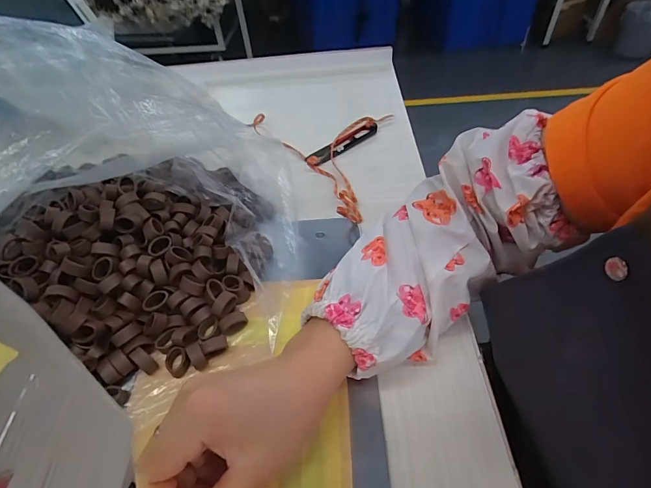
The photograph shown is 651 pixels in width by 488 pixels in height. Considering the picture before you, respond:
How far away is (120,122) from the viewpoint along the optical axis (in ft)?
1.18

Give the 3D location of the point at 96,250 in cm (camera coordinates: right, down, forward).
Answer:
(-18.2, 0.5, 30.1)

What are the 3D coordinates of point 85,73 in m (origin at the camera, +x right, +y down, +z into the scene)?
(-0.201, -0.143, 0.317)

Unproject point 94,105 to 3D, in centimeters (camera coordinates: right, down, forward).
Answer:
(-21.0, -12.6, 34.4)

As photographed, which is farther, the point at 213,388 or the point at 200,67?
the point at 200,67

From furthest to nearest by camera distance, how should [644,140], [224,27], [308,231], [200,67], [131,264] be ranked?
[224,27] > [200,67] > [308,231] > [131,264] > [644,140]

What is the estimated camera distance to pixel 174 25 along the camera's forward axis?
7.266 feet

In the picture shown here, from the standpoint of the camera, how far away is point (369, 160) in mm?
440

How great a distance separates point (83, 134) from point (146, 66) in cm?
9.5

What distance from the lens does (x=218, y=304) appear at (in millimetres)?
296

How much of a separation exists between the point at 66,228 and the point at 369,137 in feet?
1.10

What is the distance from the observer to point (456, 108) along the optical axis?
2.26 metres

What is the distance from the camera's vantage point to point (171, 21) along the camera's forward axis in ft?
7.25

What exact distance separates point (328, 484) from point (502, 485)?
10.5cm

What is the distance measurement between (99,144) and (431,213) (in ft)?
1.05

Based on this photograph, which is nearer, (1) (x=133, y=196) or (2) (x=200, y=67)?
(1) (x=133, y=196)

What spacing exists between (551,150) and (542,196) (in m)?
0.03

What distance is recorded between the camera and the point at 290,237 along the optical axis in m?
0.39

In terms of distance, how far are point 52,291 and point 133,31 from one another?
266.6 centimetres

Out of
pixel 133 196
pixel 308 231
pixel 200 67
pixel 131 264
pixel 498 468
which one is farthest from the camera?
pixel 200 67

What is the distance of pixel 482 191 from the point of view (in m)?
0.26

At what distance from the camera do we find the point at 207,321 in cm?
29.6
